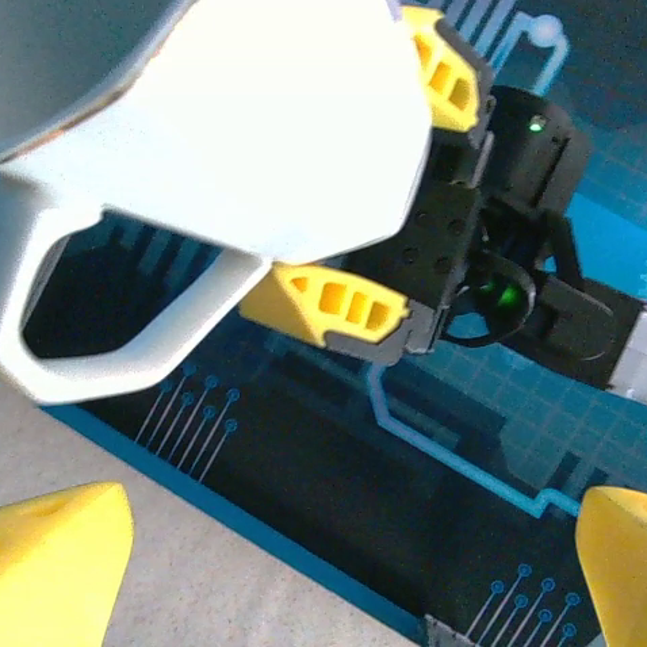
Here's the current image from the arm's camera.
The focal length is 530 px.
Q: how to center the jaws on the handle at [25, 219]? left or right, up or down, how much
A: left: 2.0 in, up: 2.0 in
Q: I want to know the distance between the gripper fingertips and the mug at [256, 126].
A: 2.7 in
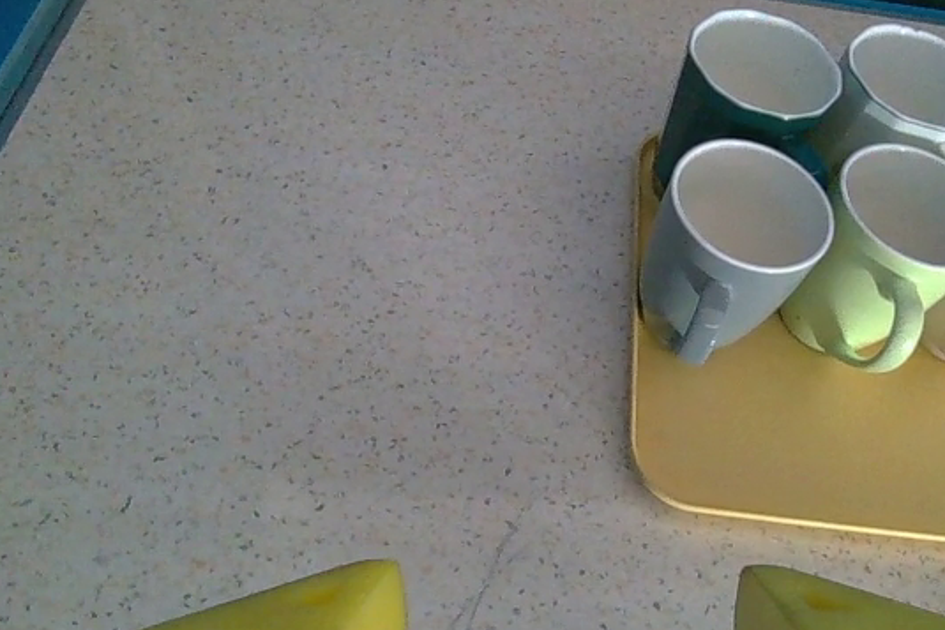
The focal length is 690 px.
Q: I want to know the distance between the gripper fingertips and the yellow tray at [935, 450].
A: 14.4 in
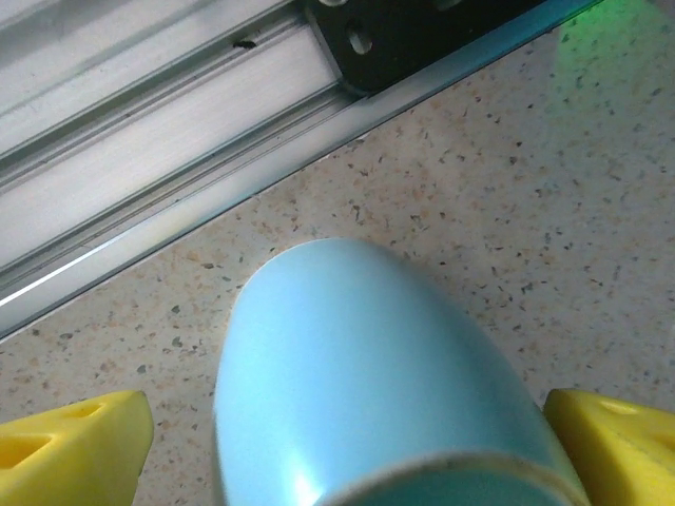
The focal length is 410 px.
Q: I want to know the distance between the gripper fingertips and the light blue mug at [364, 394].
A: 1.2 in
